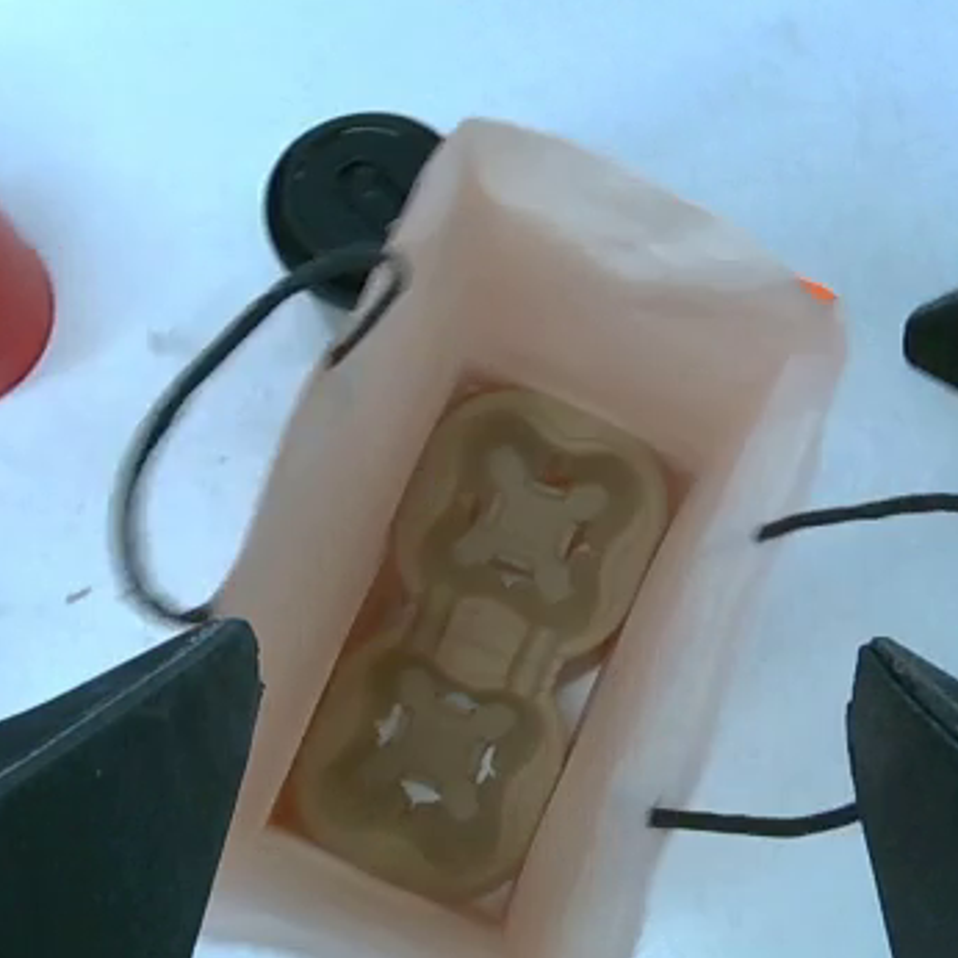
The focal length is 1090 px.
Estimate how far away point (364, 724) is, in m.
0.467
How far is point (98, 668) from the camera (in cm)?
49.8
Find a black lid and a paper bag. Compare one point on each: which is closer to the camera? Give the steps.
Black lid: at (341, 184), depth ≈ 45.2 cm
Paper bag: at (563, 278), depth ≈ 33.2 cm
Comparison: 33.2 < 45.2
Closer to the camera: paper bag
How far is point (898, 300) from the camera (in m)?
0.588
